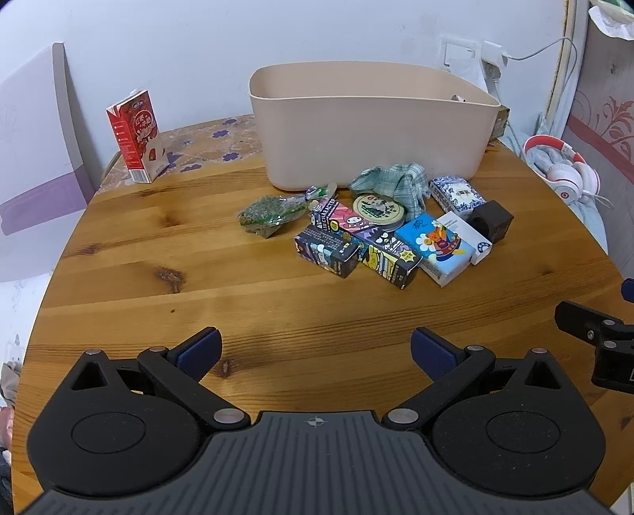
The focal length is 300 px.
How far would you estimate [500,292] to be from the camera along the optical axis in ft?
0.768

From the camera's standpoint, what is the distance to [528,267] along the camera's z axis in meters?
0.252

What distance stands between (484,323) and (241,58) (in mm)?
575

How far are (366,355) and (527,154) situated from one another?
0.623 metres

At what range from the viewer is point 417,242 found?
0.825 feet

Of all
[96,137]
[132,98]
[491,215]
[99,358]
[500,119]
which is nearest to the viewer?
[99,358]

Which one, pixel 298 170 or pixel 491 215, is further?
pixel 298 170

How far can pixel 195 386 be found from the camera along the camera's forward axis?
0.071 m

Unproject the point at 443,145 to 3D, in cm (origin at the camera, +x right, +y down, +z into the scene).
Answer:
(14.4, -12.5, 29.1)

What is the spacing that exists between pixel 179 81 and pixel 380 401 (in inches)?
24.37

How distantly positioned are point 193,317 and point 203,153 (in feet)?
1.013

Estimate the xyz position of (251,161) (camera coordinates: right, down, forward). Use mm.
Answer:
(-91, -138, 401)

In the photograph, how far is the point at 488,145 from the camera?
44.1 cm

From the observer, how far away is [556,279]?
0.239 meters

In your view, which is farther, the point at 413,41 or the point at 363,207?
the point at 413,41

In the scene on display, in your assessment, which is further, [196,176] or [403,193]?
[196,176]

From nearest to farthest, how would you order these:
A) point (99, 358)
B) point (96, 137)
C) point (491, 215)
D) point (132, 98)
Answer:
point (99, 358)
point (491, 215)
point (132, 98)
point (96, 137)

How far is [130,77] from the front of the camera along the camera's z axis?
42.9 centimetres

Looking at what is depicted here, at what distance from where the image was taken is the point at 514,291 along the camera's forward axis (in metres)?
0.234

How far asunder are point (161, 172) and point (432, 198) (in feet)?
1.292

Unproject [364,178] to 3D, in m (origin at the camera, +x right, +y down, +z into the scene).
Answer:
(0.048, -0.077, 0.279)

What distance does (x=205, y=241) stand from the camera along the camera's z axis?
0.293 metres

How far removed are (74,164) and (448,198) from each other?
69.1cm
